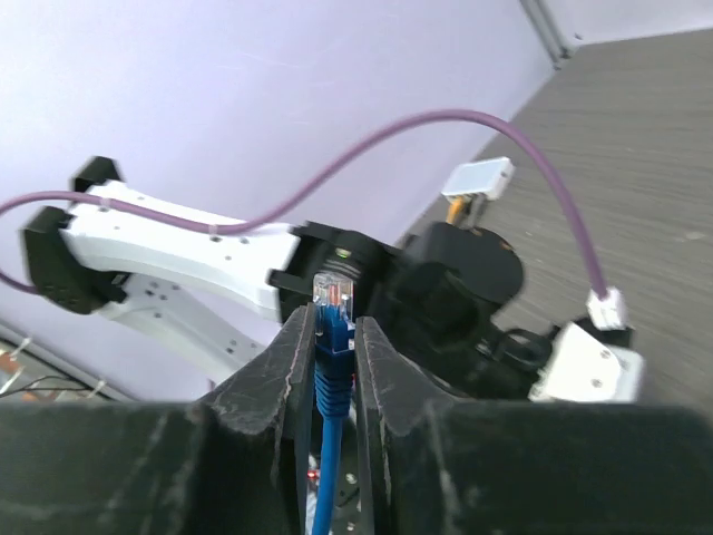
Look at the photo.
The camera sees the surface at x=438, y=159 at a depth of 921 mm.
From the lens, the surface at x=426, y=144 is about 899 mm away.
The surface at x=705, y=44 has a depth from the camera of 626 mm.
Out of the surface at x=139, y=48 and the surface at x=393, y=35, closest to the camera is the surface at x=139, y=48.
